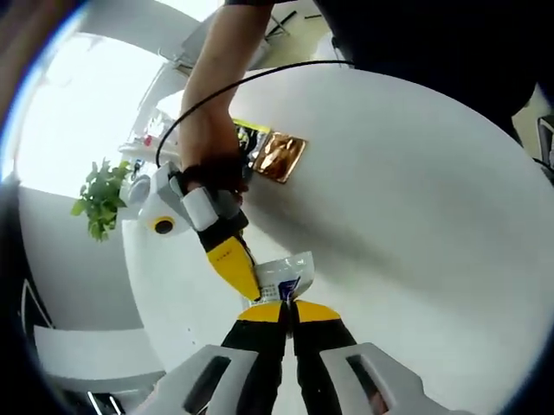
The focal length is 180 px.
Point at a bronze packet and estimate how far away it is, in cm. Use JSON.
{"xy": [278, 156], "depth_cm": 23.7}
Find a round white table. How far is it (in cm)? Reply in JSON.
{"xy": [415, 189], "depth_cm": 14.7}
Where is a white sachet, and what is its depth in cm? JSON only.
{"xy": [286, 277], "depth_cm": 13.1}
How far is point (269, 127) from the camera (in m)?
0.257
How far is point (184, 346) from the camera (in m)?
0.355
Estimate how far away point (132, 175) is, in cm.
88.1
